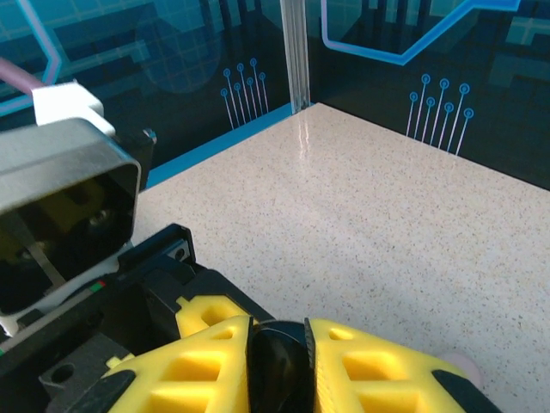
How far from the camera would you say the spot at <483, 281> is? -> about 43.6 centimeters
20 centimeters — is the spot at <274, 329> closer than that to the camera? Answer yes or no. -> yes
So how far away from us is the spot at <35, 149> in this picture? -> about 8.1 centimeters
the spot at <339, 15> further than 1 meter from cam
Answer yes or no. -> no
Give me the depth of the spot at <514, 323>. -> about 39.1 centimeters
